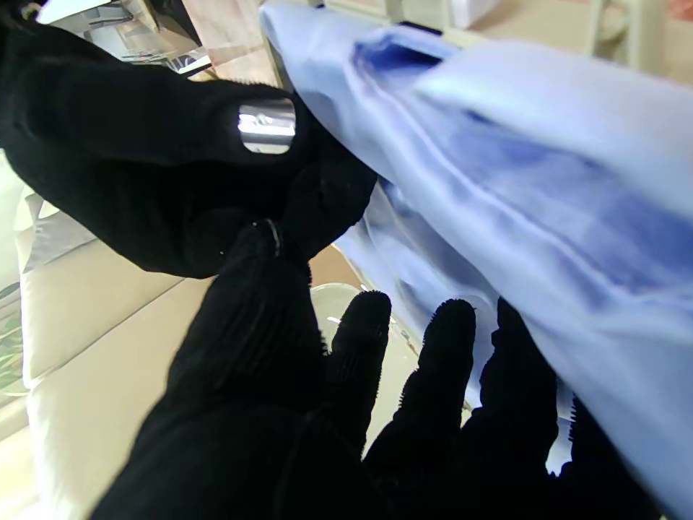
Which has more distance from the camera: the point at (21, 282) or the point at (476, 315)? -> The point at (21, 282)
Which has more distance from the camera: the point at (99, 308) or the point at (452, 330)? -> The point at (99, 308)
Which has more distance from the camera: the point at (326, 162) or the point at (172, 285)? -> The point at (172, 285)
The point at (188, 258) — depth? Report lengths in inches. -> About 6.0 inches
